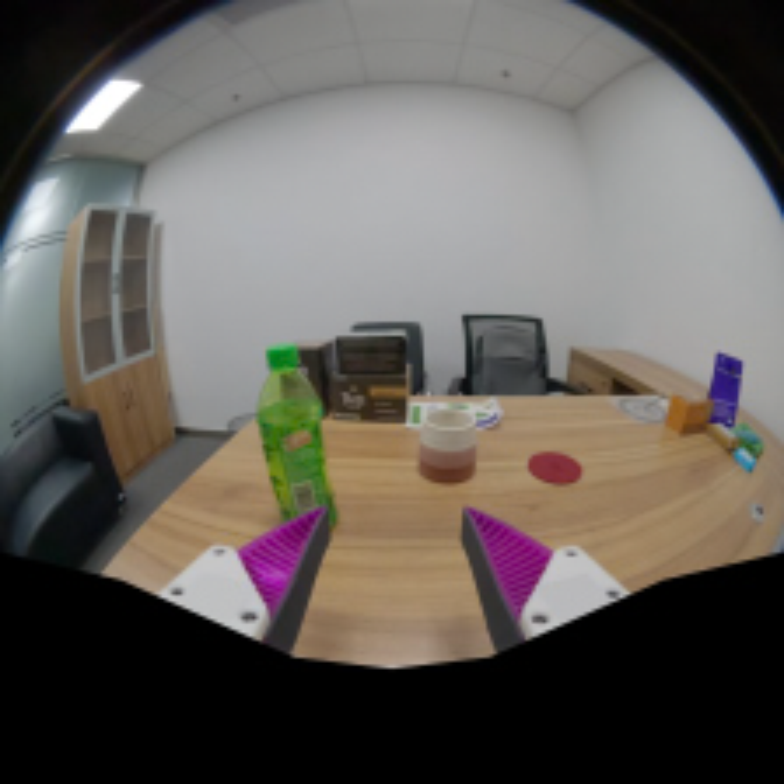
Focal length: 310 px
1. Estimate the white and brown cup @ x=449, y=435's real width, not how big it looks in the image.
~6.9 centimetres
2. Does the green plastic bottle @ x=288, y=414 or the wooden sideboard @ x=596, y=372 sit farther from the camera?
the wooden sideboard
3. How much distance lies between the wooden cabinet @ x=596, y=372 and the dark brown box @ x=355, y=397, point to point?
~111.9 centimetres
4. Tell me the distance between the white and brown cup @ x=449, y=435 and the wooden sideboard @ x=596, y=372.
~112.8 centimetres
